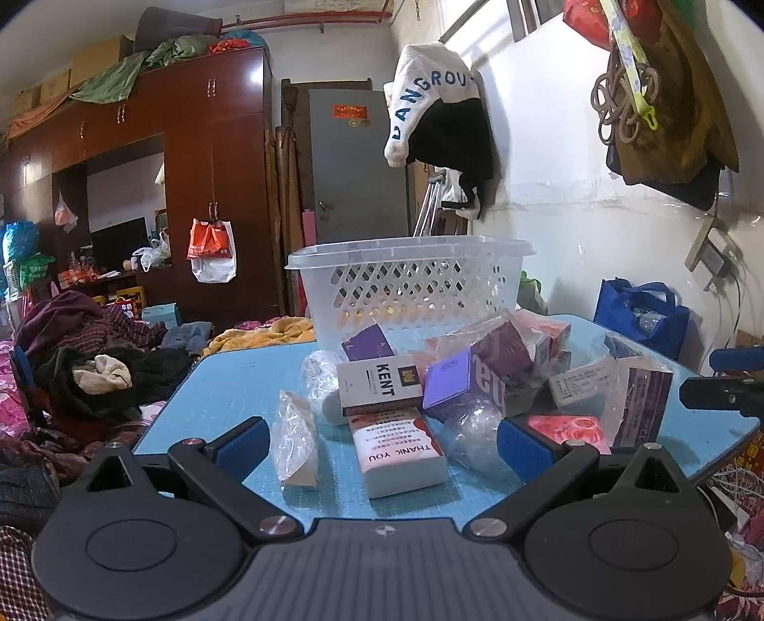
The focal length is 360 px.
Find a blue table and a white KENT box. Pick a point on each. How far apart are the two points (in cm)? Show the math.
Blue table: pixel (229, 382), depth ~ 37.7 cm
White KENT box: pixel (377, 382), depth ~ 24.5 cm
Difference in the image plane ~ 17.1 cm
Depth difference = 37.7 - 24.5 = 13.2 cm
Total distance = sqrt(difference in the image plane**2 + depth difference**2) = sqrt(17.1**2 + 13.2**2) = 21.6 cm
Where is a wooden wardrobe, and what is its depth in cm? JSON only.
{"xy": [191, 167], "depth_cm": 203.4}
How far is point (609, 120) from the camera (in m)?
0.492
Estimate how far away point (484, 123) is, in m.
1.298
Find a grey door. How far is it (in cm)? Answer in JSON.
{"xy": [358, 167], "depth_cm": 257.9}
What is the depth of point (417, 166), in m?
2.608
